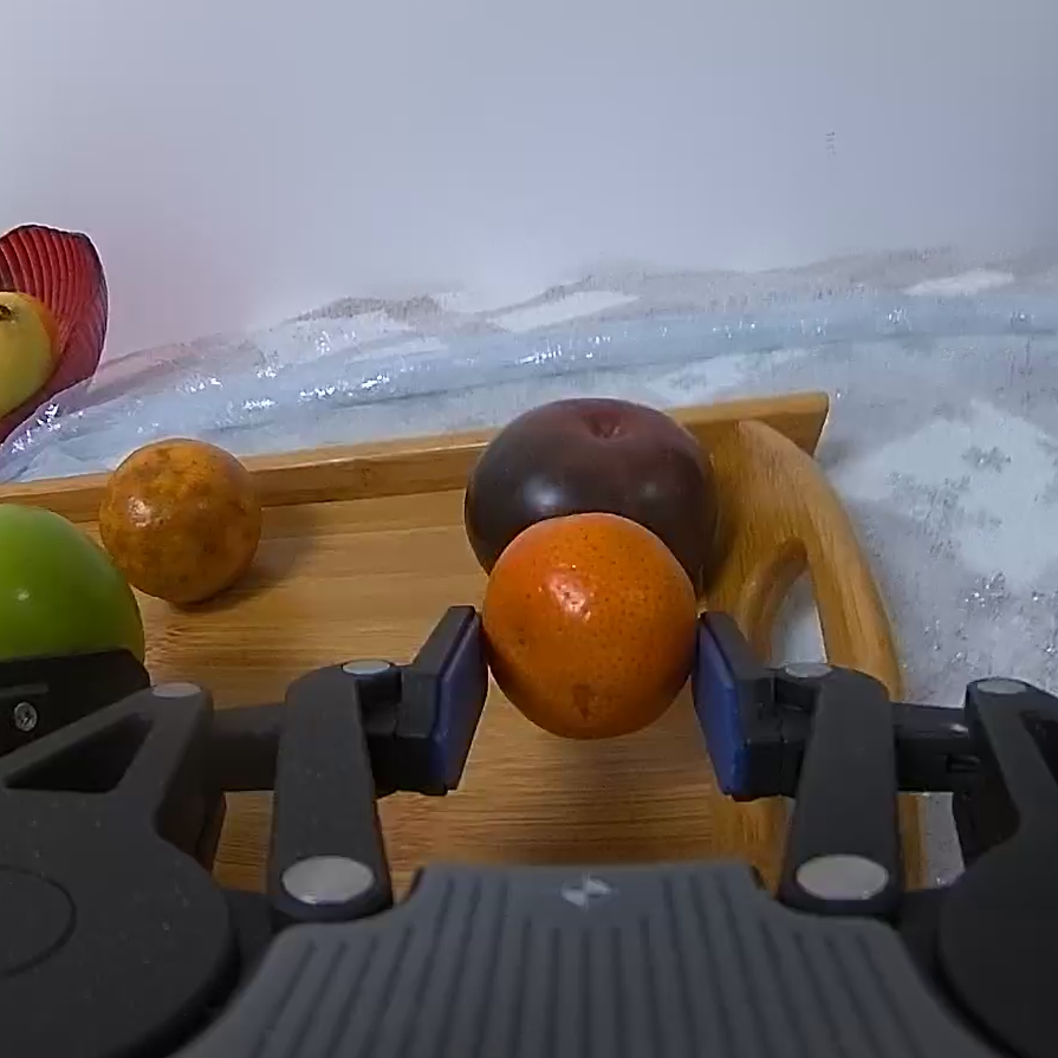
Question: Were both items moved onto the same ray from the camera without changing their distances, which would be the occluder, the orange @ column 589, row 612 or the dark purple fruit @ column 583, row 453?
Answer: The orange.

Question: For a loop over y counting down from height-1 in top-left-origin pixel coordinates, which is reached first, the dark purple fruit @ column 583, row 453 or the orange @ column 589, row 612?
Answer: The orange.

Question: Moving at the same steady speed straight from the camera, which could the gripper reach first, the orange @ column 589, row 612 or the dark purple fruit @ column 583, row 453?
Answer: The orange.

